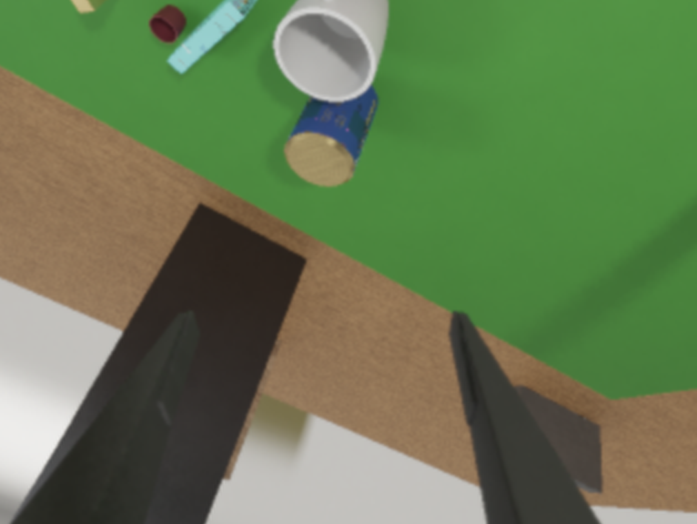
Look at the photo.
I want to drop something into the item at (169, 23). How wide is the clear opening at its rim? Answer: 3 cm.
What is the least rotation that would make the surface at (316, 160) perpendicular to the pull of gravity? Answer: 0 deg.
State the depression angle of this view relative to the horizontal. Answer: 30 deg.
